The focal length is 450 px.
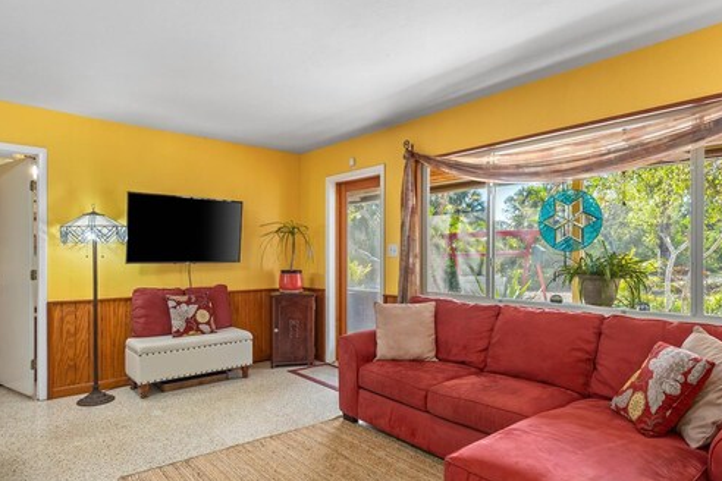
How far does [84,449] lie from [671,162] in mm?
4059

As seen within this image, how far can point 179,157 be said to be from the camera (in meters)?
4.68

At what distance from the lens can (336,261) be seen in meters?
5.18

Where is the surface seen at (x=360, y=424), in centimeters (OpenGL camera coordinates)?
(-1, -134, -323)

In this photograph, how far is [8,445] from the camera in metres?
2.84

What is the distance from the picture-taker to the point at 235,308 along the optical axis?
5.04 meters

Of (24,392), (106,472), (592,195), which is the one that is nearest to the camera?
(106,472)

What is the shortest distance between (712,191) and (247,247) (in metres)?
4.18

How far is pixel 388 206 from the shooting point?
173 inches

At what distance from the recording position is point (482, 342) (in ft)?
10.2

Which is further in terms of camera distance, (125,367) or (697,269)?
(125,367)

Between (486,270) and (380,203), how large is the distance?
1292 millimetres

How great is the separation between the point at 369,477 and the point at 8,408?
3.09 meters

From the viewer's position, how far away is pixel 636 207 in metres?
2.94

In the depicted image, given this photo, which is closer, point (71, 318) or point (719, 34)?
point (719, 34)

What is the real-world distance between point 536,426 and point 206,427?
229cm

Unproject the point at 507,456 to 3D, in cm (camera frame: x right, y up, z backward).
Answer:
(55, -82, -169)

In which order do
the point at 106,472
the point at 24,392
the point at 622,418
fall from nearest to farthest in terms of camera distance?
the point at 622,418 → the point at 106,472 → the point at 24,392

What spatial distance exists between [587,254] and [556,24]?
1.49 m

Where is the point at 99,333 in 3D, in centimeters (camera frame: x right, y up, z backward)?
(-243, -87, -411)

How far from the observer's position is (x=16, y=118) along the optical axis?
3736 mm

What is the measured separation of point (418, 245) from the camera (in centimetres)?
404
